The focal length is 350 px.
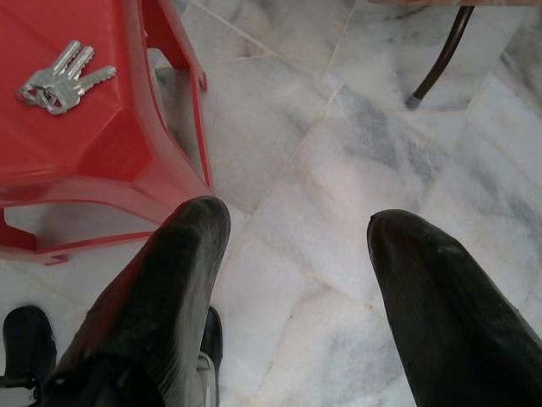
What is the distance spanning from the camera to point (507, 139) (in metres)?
0.744

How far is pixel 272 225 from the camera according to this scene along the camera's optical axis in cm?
66.0

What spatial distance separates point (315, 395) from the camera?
0.630 meters

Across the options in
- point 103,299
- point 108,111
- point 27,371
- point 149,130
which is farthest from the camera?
point 27,371

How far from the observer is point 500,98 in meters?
0.757

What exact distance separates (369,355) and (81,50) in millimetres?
652

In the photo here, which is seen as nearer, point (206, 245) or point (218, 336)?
point (206, 245)

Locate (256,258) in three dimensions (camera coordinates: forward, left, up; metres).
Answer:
(0.649, 0.029, -0.104)

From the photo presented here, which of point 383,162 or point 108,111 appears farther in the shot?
point 383,162

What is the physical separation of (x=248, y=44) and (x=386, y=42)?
299mm

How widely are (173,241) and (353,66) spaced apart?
74.1 cm

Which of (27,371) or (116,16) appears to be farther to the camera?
(27,371)

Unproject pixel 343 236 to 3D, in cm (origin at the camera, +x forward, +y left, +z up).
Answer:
(67.3, -14.0, -6.4)

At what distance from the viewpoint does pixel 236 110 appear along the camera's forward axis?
68.0cm

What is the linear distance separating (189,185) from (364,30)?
58.1 centimetres

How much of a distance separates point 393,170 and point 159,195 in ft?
1.733

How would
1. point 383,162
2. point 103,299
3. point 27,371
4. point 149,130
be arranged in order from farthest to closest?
1. point 383,162
2. point 27,371
3. point 149,130
4. point 103,299

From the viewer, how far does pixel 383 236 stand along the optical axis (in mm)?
93

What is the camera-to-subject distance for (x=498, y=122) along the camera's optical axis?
0.747 metres

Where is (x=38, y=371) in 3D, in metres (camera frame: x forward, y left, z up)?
(0.556, 0.375, -0.270)

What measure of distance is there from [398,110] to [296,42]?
0.838 ft

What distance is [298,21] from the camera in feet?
2.356

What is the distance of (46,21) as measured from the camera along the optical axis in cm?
22.1
